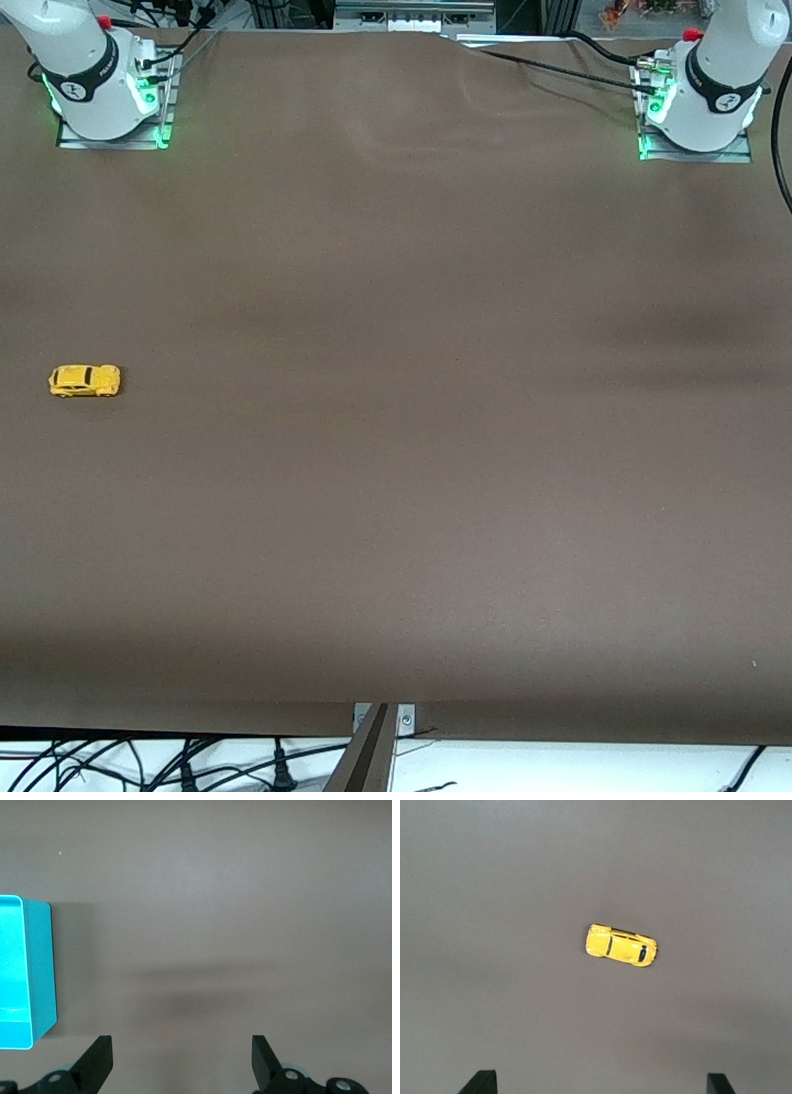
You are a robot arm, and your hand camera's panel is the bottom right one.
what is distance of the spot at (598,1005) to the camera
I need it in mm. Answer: Approx. 574 mm.
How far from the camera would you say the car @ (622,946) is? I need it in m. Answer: Approx. 0.516 m.
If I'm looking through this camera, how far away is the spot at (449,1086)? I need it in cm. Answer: Approx. 63.8 cm.
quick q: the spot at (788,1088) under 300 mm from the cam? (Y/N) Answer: N.
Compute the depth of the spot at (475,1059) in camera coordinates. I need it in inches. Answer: Approx. 24.5 in.
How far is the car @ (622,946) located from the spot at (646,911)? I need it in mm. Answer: Approx. 68 mm.
